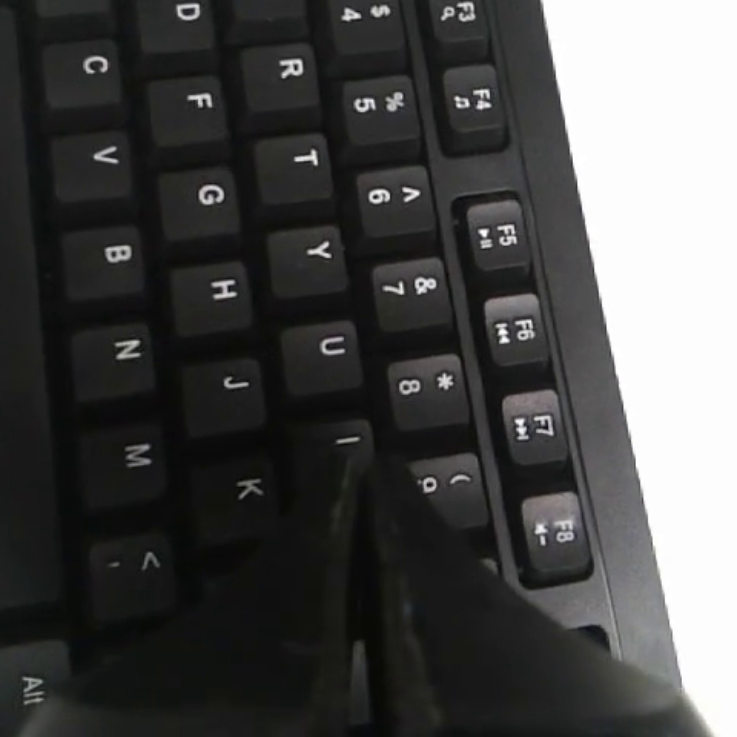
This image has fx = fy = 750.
depth reading for the keyboard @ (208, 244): 6 inches.
the keyboard left or right of hand: Left.
Up/down (gripper camera) from the tool axis to the keyboard: Up.
